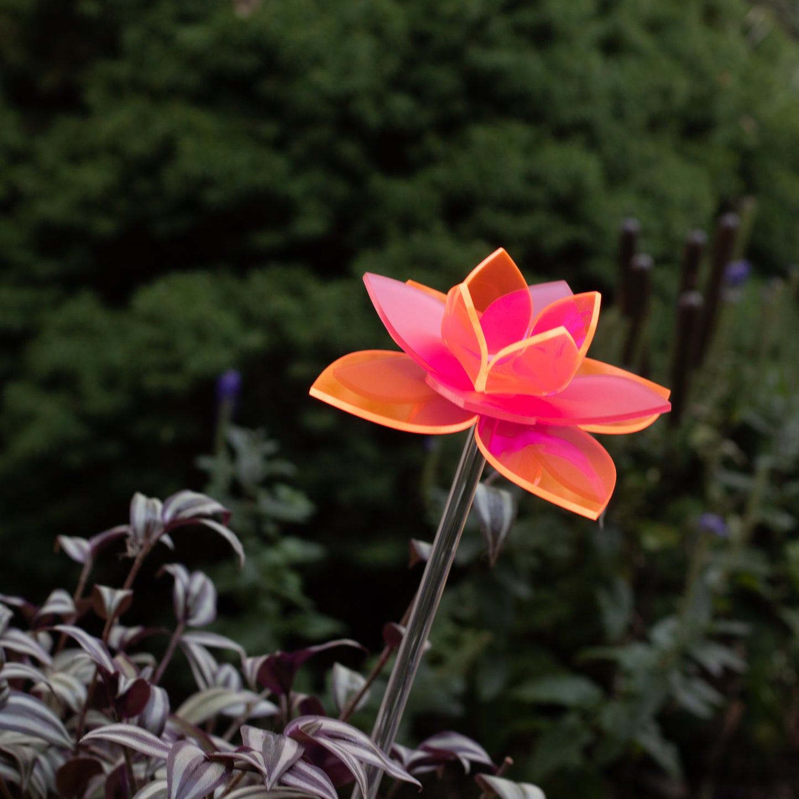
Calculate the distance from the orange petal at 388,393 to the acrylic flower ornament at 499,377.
About 49 millimetres.
